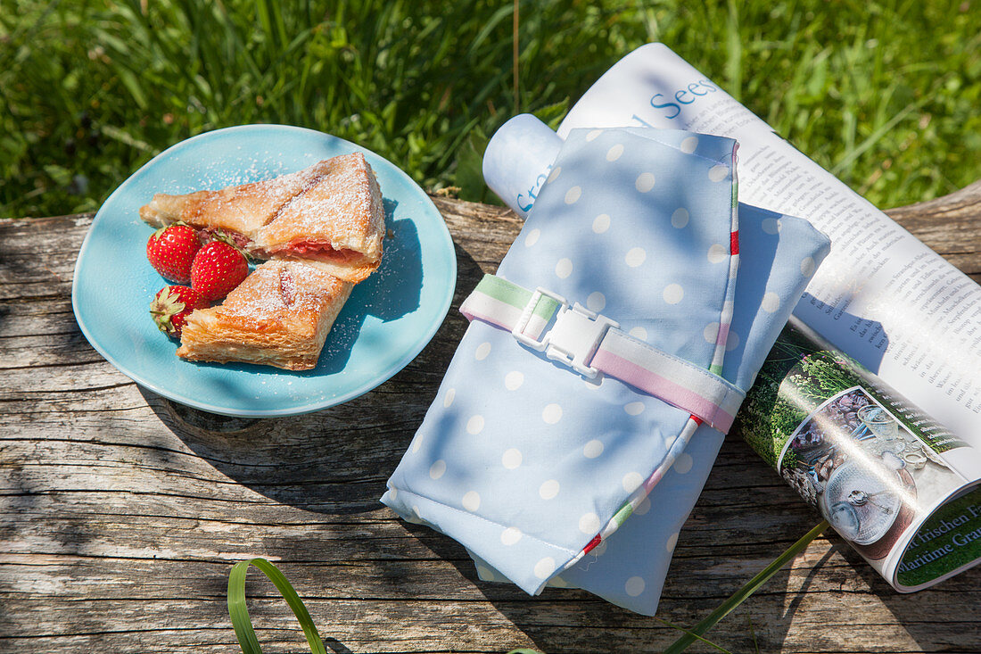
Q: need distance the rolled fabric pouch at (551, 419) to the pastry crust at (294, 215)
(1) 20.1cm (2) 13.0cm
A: 1
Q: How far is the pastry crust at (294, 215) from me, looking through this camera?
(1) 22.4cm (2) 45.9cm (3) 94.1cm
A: 2
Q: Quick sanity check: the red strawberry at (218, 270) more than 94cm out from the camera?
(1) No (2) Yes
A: 1
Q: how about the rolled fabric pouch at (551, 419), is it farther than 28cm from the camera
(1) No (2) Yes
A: 2
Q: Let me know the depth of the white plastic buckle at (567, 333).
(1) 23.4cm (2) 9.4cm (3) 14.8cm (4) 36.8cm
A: 4
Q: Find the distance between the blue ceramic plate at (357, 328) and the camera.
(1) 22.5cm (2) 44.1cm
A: 2
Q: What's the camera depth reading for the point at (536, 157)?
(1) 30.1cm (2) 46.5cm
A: 2
